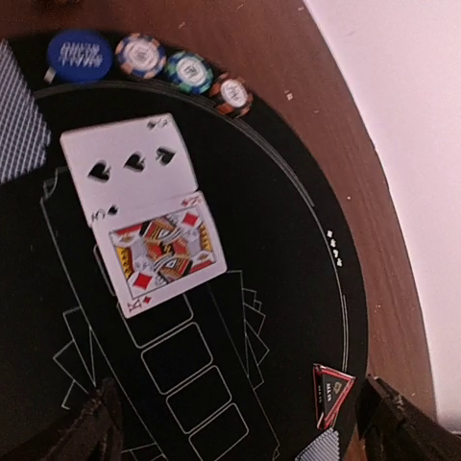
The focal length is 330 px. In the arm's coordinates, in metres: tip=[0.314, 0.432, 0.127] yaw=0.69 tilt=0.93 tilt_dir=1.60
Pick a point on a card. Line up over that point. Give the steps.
Card: pixel (160, 250)
Where the gripper would land: (123, 361)
Error right in the picture: about 0.022 m
Error up in the picture: about 0.071 m
Picture right, in the arm's axes = (cos(yaw), sin(yaw)) = (cos(0.69), sin(0.69)) = (0.771, 0.637)
Picture up, in the arm's axes = (-sin(yaw), cos(yaw)) = (-0.637, 0.771)
Move = error right * picture right + error up * picture up = 0.022 * (0.771, 0.637) + 0.071 * (-0.637, 0.771) = (-0.028, 0.069) m
Target = tip + move = (0.314, 0.432) + (-0.028, 0.069) = (0.286, 0.501) m
Distance to move = sqrt((-0.028)^2 + 0.069^2) = 0.074 m
Already lined up (within 0.02 m)? 0.074 >= 0.02, so no
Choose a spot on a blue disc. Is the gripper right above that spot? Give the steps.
Blue disc: pixel (80, 57)
Where the gripper would land: (123, 361)
Error right in the picture: about -0.056 m
Error up in the picture: about 0.194 m
Picture right, in the arm's axes = (cos(yaw), sin(yaw)) = (cos(0.69), sin(0.69)) = (0.771, 0.637)
Picture up, in the arm's axes = (-sin(yaw), cos(yaw)) = (-0.637, 0.771)
Move = error right * picture right + error up * picture up = -0.056 * (0.771, 0.637) + 0.194 * (-0.637, 0.771) = (-0.167, 0.114) m
Target = tip + move = (0.314, 0.432) + (-0.167, 0.114) = (0.147, 0.546) m
Distance to move = sqrt((-0.167)^2 + 0.114^2) = 0.202 m
Lined up (within 0.02 m)? 0.202 >= 0.02, so no
